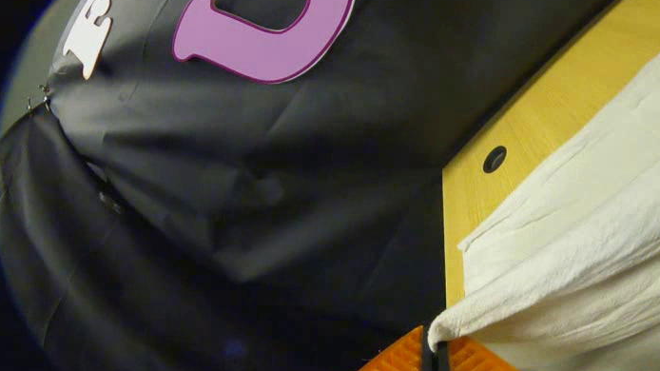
the wooden table at pixel (582,87) depth estimate	298mm
the surface at (583,54) distance from the surface at (408,262)	611mm
the surface at (583,54) depth value	322mm
distance camera to the surface at (270,237)	647mm
farther from lens, the surface at (408,262) or the surface at (514,259)	The surface at (408,262)
the wooden table at pixel (582,87) to the surface at (323,269) dist	651mm
the surface at (186,122) to the surface at (285,17) dist	281mm
measured depth of the surface at (323,269)	680mm
